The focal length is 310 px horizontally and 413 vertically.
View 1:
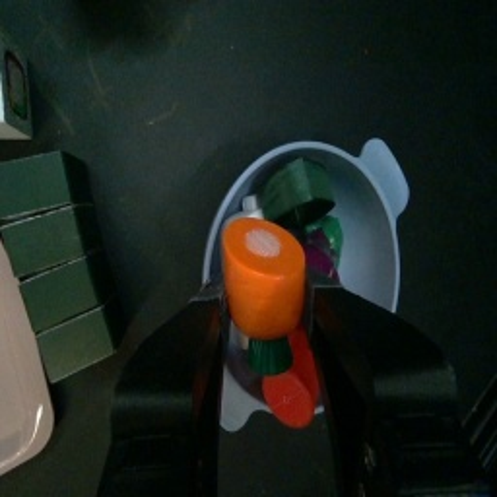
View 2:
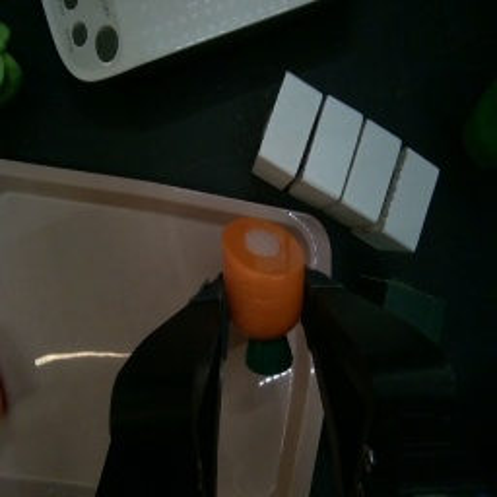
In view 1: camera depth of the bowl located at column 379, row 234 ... 7.5 inches
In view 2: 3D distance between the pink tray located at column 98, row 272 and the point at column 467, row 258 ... 9.4 inches
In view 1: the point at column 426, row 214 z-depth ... 9.5 inches
